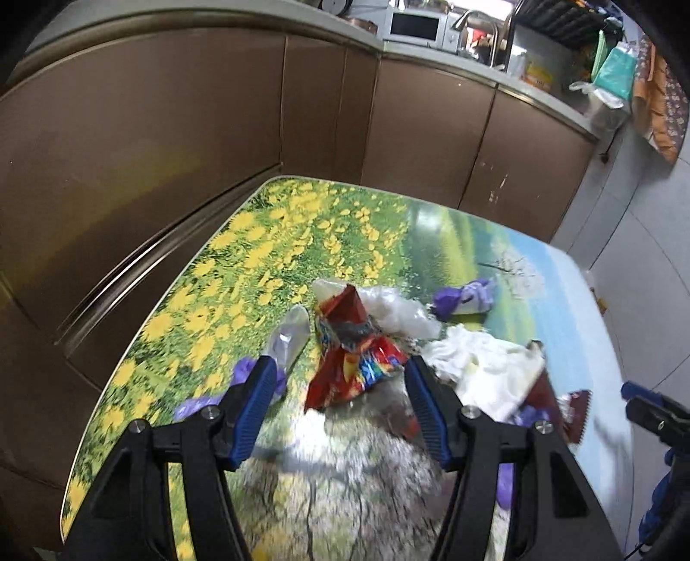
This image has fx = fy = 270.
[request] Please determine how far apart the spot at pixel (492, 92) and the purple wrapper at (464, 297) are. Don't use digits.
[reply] ninety-three centimetres
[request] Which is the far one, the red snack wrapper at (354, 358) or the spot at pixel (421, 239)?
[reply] the spot at pixel (421, 239)
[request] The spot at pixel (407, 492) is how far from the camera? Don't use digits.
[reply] fourteen centimetres
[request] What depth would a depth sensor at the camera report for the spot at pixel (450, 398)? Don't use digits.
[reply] eight centimetres
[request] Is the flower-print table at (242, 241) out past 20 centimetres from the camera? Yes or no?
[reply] yes
